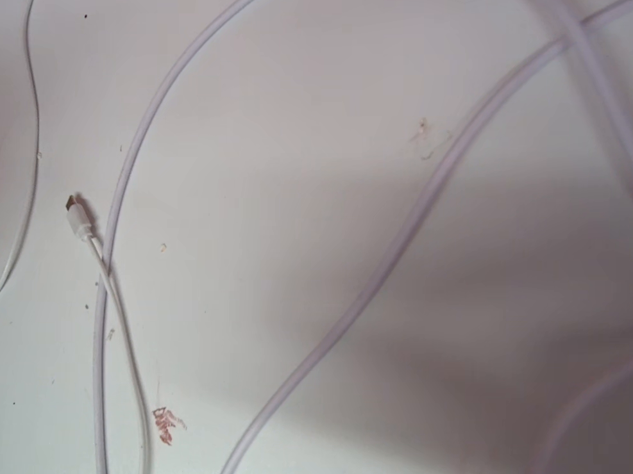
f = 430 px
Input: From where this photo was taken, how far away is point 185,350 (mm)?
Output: About 183 millimeters.
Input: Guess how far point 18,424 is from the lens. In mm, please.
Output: About 194 millimeters.
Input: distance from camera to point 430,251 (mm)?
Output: About 170 millimeters.
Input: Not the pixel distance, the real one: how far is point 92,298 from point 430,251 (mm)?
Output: About 159 millimeters.
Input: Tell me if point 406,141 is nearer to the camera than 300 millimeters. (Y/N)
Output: Y.
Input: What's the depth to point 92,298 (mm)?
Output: About 201 millimeters.
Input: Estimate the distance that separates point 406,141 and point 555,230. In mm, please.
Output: About 58 millimeters.
